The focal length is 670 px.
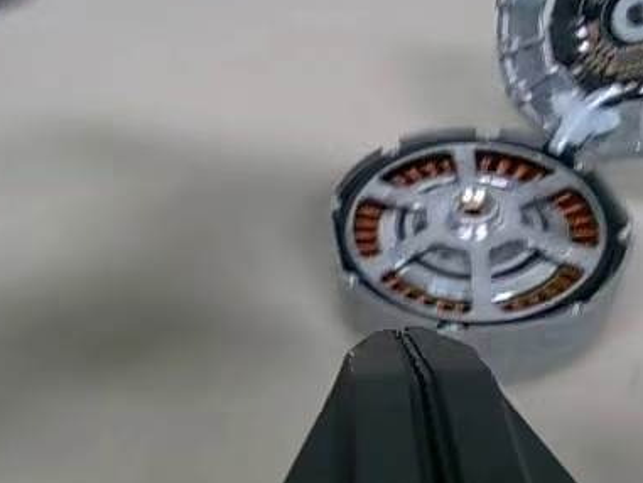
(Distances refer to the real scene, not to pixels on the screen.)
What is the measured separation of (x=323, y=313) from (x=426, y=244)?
4.3 centimetres

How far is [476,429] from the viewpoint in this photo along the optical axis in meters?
0.07

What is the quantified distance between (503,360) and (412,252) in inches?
1.62

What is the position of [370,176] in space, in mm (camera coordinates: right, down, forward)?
(16, -22, 226)

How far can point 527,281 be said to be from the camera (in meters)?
0.19

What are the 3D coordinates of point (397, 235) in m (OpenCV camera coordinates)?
(0.023, -0.002, 0.207)

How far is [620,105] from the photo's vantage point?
21.8 cm

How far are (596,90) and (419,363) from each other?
17.4 centimetres

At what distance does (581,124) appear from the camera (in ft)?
0.73

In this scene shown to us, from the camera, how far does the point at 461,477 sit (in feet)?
0.21

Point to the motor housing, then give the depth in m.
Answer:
(481,230), 0.203 m

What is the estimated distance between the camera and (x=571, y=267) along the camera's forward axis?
190 millimetres

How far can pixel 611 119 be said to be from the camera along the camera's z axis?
0.22 meters

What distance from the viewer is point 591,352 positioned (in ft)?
0.66
